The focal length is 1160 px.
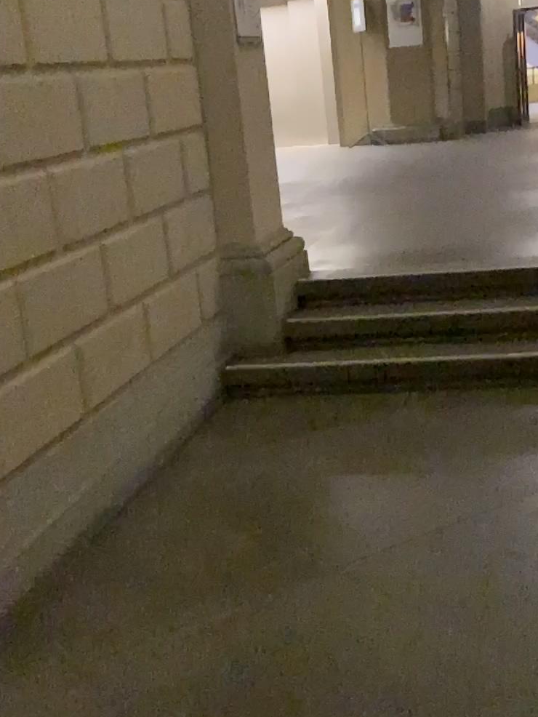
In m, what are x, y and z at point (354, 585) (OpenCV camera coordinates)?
(0.24, 0.64, 3.23)

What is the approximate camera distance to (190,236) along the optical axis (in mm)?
5019

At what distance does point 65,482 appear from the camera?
3.66 m

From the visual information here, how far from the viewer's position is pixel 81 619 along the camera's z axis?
10.6 feet

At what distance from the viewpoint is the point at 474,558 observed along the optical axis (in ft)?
10.9

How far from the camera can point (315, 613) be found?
3.09 m

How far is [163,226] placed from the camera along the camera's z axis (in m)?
4.68

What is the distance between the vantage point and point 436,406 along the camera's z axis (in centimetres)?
477

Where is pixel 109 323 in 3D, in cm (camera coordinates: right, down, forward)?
(-56, -12, 408)

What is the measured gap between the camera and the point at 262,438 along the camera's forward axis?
15.1ft

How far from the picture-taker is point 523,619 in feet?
9.57

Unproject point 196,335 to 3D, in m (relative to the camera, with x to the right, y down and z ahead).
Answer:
(-0.31, -0.10, 4.99)

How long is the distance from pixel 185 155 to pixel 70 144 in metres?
1.24
